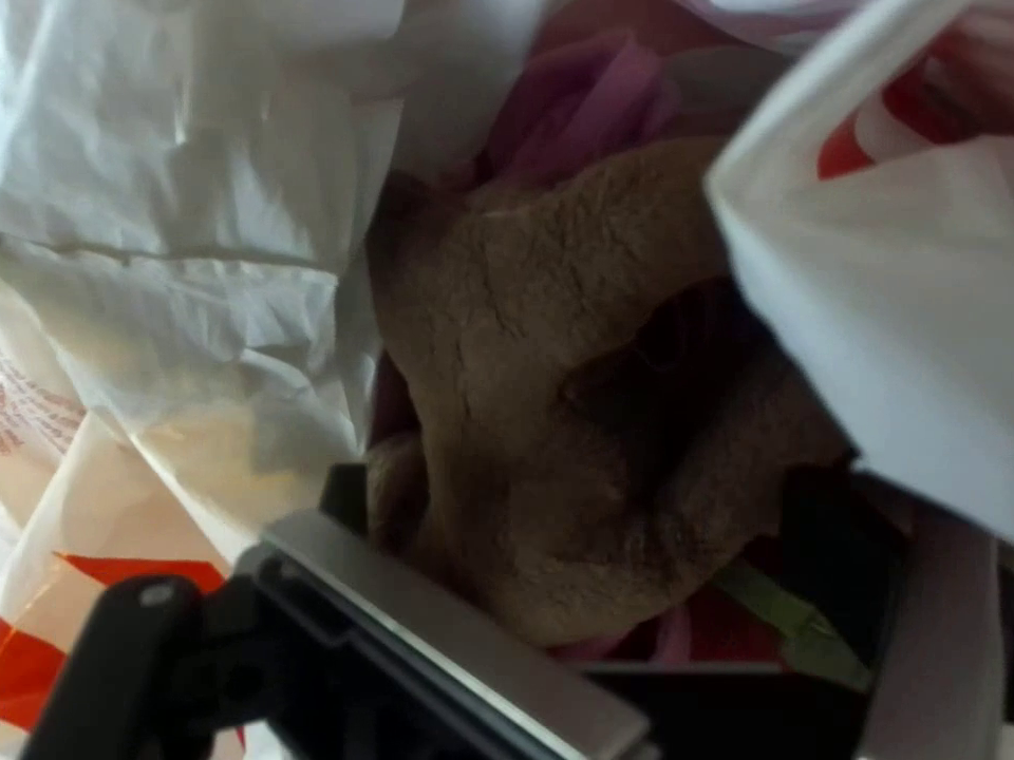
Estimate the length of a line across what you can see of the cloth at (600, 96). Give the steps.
True size ≈ 4.3 cm
Endpoints: (485, 145), (663, 70)
Size in the image = √((663 - 485)² + (145 - 70)²) = 193 px
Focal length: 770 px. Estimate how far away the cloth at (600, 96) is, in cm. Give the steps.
Depth = focal length · true size / size in the image = 770 · 4.3 / 193 = 17.2 cm
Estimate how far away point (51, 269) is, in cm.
14.2
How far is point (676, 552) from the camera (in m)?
0.15
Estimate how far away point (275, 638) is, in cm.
11.0
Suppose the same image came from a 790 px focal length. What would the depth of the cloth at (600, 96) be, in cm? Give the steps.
Depth = focal length · true size / size in the image = 790 · 4.3 / 193 = 17.6 cm
